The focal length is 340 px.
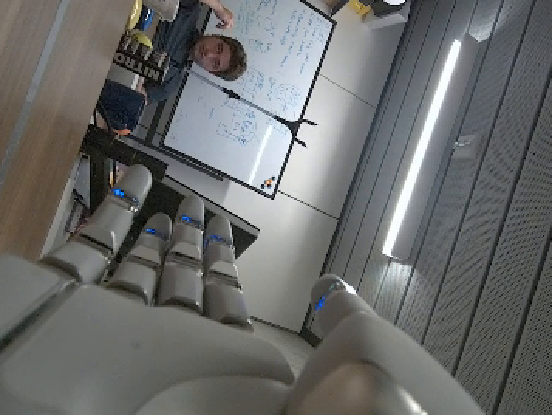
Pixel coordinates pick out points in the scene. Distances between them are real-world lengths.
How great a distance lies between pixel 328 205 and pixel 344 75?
3.048 ft

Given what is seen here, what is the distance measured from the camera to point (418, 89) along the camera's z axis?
2.507 m

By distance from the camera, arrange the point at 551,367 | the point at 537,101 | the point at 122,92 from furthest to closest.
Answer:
the point at 537,101 > the point at 551,367 > the point at 122,92

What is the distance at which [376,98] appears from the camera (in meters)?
2.872

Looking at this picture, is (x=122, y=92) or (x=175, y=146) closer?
(x=122, y=92)

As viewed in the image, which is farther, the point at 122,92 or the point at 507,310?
the point at 507,310

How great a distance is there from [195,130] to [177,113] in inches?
5.57

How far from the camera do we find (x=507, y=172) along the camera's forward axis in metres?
1.675

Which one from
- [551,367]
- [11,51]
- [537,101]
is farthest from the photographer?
[537,101]

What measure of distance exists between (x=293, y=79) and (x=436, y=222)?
121.5 cm

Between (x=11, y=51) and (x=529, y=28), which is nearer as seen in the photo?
(x=11, y=51)

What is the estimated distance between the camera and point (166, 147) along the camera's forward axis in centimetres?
203.6

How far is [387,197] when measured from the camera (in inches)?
93.54

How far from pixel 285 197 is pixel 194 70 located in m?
1.038

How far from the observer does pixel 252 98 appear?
223.8 centimetres

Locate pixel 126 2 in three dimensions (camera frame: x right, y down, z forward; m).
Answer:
(-0.234, -0.292, 0.529)

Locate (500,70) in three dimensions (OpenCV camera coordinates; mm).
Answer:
(1149, -649, 1931)

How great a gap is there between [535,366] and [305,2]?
2.196 m

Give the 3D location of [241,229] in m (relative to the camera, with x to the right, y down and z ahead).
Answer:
(-0.096, 0.058, 0.918)

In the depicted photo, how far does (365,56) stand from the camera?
2.820 m

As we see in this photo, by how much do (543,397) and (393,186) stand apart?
4.438 ft

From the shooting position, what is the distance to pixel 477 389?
1.430 metres

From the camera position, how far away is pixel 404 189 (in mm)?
2067
